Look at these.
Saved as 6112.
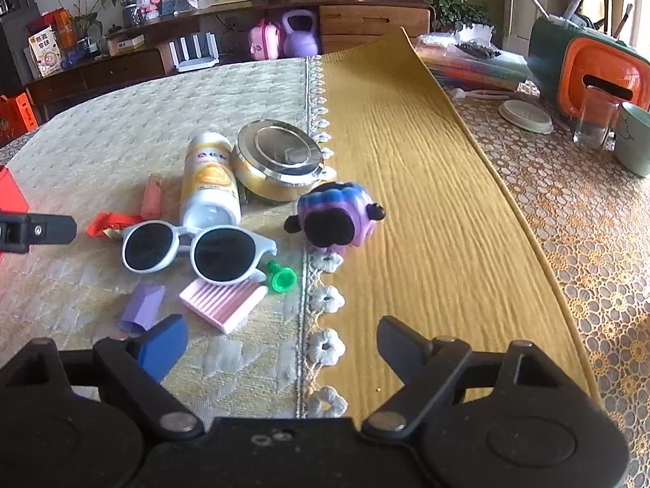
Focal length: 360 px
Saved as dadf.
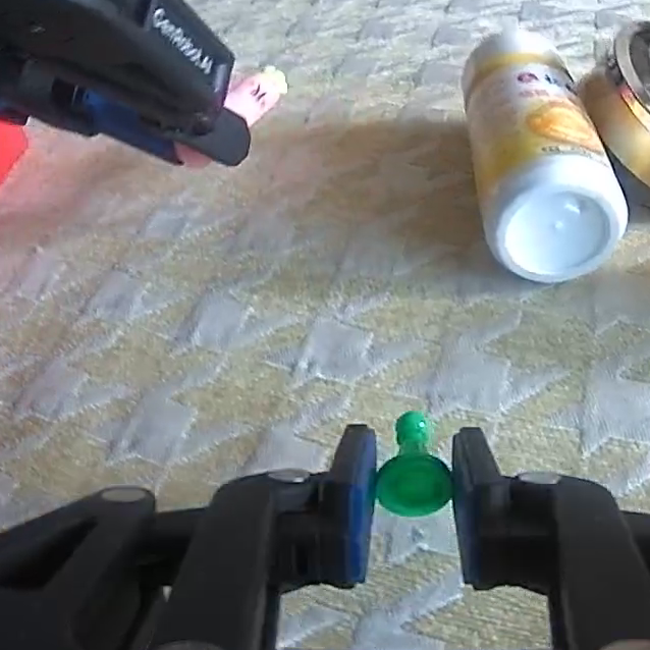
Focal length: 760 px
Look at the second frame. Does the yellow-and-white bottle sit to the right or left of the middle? Right.
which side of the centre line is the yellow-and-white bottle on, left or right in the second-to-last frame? Left.
